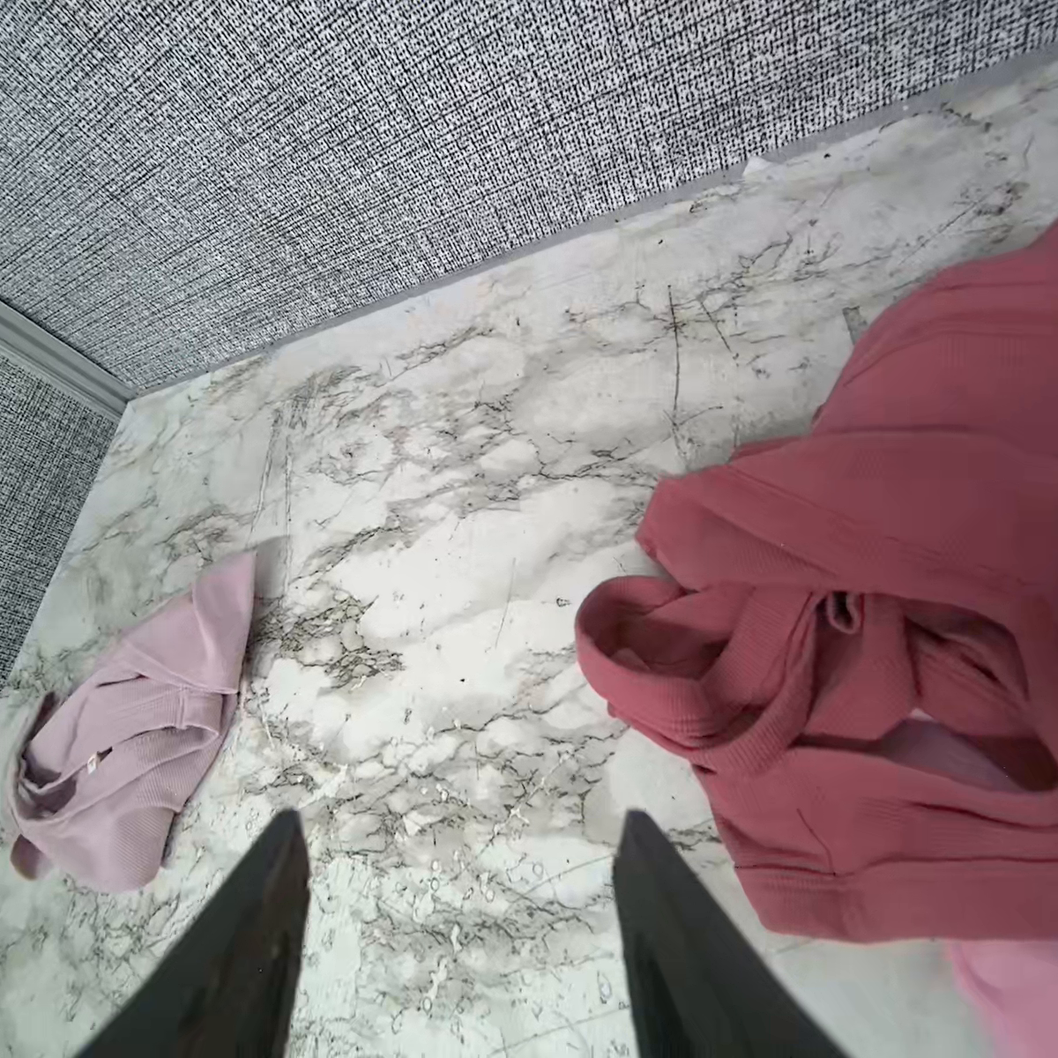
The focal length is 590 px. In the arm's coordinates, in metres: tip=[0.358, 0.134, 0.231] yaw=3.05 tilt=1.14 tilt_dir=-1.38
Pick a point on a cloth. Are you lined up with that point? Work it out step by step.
Cloth: at (115, 755)
Spot straight below the gripper: (720, 898)
Gap right in the picture ~ -0.389 m
Gap up in the picture ~ 0.091 m
Picture right, in the arm's axes = (cos(yaw), sin(yaw)) = (cos(3.05), sin(3.05)) = (-0.996, 0.091)
Picture up, in the arm's axes = (-sin(yaw), cos(yaw)) = (-0.091, -0.996)
Move = gap right * picture right + gap up * picture up = -0.389 * (-0.996, 0.091) + 0.091 * (-0.091, -0.996) = (0.379, -0.126) m
Goal = tip + move = (0.358, 0.134) + (0.379, -0.126) = (0.737, 0.008) m
Length of the move = sqrt(0.379**2 + (-0.126)**2) = 0.399 m
Lined up (within 0.02 m)? 0.399 >= 0.02, so no
